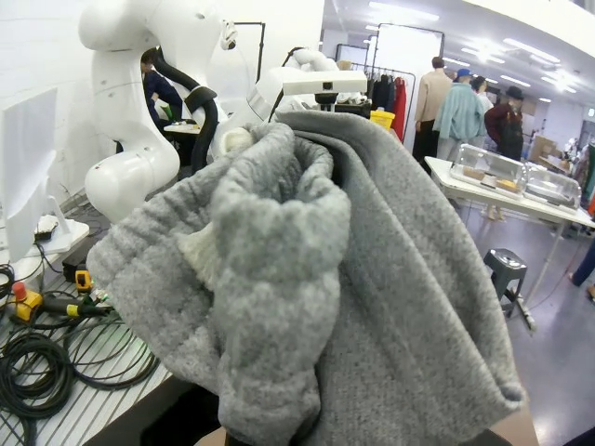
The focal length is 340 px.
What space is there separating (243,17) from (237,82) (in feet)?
4.437

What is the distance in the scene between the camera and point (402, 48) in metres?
3.925

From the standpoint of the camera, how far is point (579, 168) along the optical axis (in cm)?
361.9

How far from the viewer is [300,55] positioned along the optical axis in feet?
6.684

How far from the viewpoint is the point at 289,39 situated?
3.437m

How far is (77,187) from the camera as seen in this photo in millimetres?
2969

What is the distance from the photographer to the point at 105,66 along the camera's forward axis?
0.590 meters

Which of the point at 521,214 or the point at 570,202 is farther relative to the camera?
the point at 521,214

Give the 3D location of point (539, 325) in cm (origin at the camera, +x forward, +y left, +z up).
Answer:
(194.4, -177.7, -69.5)

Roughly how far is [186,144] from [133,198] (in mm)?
2056

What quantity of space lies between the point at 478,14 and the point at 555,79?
1.978 meters

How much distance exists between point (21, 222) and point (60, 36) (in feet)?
9.072

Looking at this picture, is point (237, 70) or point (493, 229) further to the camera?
point (493, 229)

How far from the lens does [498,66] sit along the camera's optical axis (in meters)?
4.258

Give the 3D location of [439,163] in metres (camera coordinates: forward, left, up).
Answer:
(1.969, -0.896, 0.424)

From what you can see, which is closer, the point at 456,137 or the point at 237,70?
the point at 237,70

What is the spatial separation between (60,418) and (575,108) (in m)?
6.766

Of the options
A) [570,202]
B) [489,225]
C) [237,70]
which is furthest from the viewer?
[489,225]

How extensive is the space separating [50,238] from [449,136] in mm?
3734

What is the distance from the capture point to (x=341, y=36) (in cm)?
460.1

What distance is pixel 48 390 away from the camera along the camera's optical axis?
494mm

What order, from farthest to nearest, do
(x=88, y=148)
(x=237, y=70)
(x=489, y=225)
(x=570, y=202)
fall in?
(x=489, y=225)
(x=88, y=148)
(x=237, y=70)
(x=570, y=202)

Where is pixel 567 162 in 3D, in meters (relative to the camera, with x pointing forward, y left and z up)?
(4.290, -4.575, 1.167)
